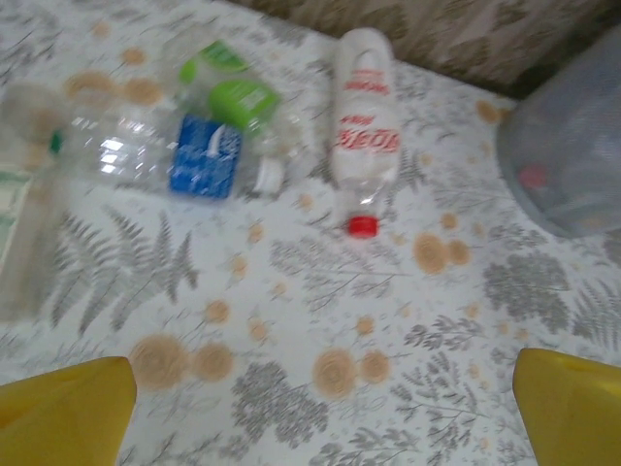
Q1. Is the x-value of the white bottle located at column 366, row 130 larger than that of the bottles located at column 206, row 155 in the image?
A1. yes

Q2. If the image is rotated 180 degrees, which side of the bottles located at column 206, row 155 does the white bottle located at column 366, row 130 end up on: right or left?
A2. left

